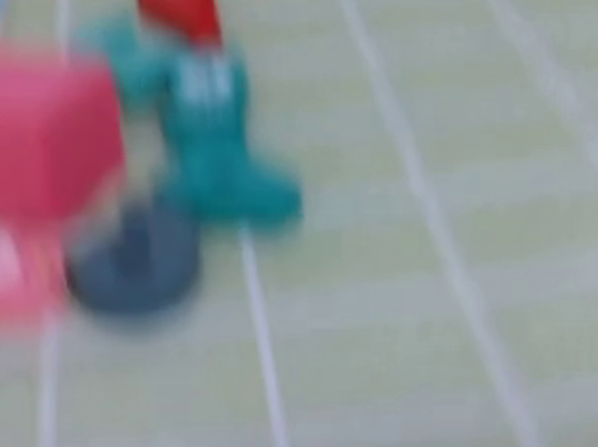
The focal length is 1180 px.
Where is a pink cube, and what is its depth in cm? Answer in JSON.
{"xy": [20, 136], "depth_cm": 29.4}
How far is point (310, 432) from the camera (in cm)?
25.5
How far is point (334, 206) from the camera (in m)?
0.321
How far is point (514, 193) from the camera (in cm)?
32.1
